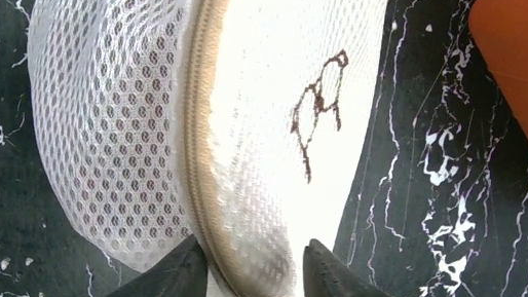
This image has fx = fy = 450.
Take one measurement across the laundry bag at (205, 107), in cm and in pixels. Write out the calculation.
True size ≈ 13.8 cm
Edge pixels: (31, 80), (365, 133)
Size in pixels = √((365 − 31)² + (133 − 80)²) = 338 px
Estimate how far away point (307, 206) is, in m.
0.167
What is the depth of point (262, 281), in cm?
14.3
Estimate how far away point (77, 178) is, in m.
0.144
